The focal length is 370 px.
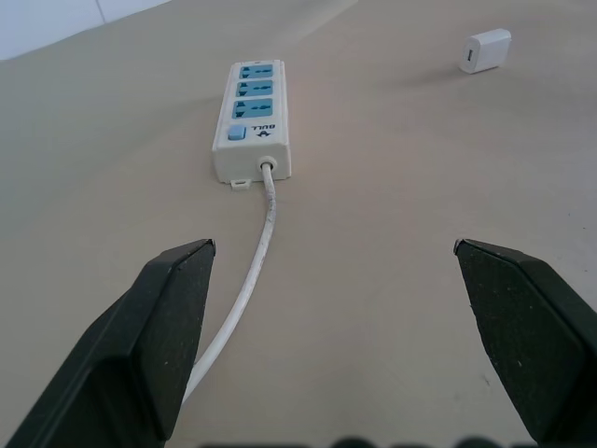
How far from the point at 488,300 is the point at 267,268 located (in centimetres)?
12.0

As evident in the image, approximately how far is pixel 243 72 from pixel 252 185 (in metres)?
0.11

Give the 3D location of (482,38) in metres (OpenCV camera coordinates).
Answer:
(0.159, -0.162, 0.316)

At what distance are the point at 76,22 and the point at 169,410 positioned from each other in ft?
1.87

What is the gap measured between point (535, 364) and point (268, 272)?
0.13 meters

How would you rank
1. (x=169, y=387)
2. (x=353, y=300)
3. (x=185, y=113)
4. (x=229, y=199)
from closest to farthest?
(x=169, y=387), (x=353, y=300), (x=229, y=199), (x=185, y=113)

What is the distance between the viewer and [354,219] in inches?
8.39

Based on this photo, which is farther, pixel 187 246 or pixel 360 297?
pixel 360 297

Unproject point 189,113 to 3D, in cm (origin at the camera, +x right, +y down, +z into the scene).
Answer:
(-9.3, -9.6, 31.4)

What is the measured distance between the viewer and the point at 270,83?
0.936 feet

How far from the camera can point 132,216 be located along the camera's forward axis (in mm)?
226

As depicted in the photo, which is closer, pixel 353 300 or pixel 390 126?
pixel 353 300

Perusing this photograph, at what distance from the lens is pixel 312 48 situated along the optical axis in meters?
0.41

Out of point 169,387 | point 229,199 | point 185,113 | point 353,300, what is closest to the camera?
point 169,387

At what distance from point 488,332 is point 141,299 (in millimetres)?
76

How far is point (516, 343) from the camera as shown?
0.07 m

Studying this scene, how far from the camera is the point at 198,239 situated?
209 mm

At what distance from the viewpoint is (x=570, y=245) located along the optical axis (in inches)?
7.52

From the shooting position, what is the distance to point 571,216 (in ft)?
0.68

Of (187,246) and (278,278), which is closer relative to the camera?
(187,246)

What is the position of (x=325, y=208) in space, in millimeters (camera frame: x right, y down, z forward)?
(16, -10, 222)

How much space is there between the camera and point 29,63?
434 millimetres

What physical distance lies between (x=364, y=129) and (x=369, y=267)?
13.4 cm
